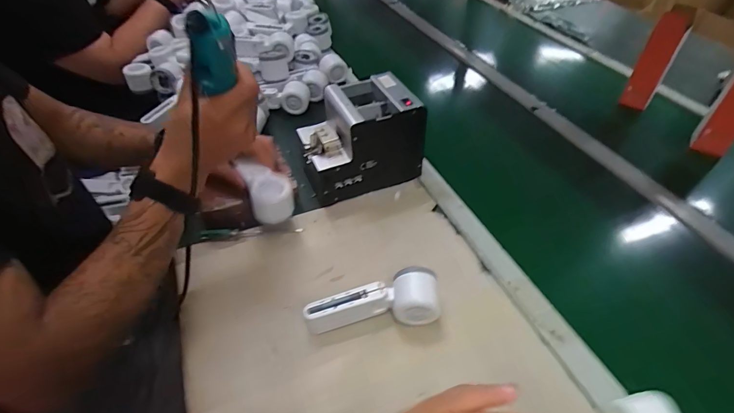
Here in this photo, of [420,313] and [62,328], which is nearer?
[62,328]

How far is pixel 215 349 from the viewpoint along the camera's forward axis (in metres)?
0.46

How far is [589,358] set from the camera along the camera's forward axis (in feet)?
1.45

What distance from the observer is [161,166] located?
16.41 inches

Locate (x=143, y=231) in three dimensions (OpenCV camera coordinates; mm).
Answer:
(-232, 26, 409)

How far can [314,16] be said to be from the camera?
1.03 m

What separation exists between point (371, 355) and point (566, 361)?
231mm

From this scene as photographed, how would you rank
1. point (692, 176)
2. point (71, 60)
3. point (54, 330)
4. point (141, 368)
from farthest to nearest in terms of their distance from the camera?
point (71, 60) → point (692, 176) → point (141, 368) → point (54, 330)

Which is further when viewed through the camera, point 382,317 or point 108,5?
point 108,5

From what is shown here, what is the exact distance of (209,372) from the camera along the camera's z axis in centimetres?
43.8

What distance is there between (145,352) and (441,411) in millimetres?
475

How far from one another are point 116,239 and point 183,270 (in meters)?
0.15

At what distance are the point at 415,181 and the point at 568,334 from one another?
329mm

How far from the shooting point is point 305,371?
451mm

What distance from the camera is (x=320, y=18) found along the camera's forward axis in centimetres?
102.0

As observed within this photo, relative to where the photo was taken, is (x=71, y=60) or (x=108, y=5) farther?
(x=108, y=5)

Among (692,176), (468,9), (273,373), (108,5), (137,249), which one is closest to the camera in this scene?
(137,249)

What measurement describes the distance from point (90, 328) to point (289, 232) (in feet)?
0.91

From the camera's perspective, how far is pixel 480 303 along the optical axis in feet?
1.62

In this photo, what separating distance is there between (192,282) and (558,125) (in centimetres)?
74.9

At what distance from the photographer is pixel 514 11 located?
1.23 m

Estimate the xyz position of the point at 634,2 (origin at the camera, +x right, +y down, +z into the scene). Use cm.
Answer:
(133.2, -101.4, 186.8)

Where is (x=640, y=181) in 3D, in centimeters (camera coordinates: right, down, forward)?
(48.1, -4.4, 65.7)
